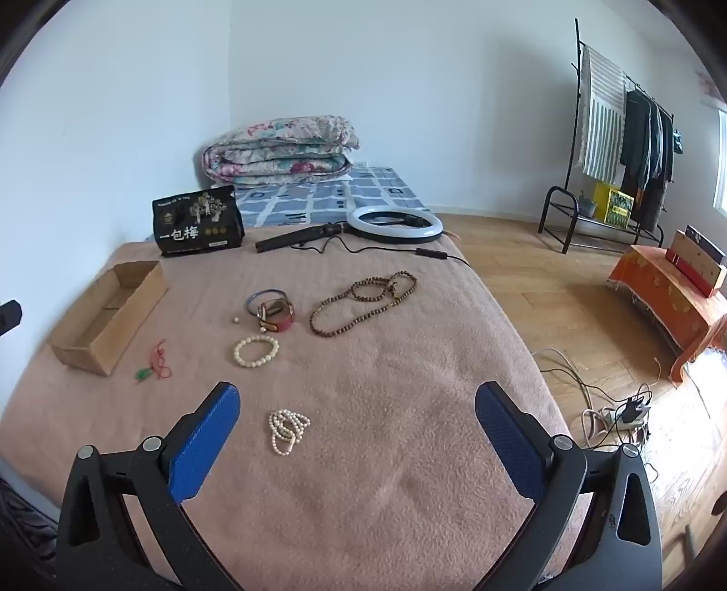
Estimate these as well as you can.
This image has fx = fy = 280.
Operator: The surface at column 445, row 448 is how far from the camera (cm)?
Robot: 25.4 cm.
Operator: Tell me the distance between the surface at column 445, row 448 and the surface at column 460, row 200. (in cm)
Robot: 184.8 cm.
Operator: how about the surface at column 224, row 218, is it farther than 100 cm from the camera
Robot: No.
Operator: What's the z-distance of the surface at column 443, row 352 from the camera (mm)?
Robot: 369 mm.
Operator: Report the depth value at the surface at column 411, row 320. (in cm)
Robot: 41.7 cm.
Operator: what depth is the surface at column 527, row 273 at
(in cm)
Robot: 119.6 cm.
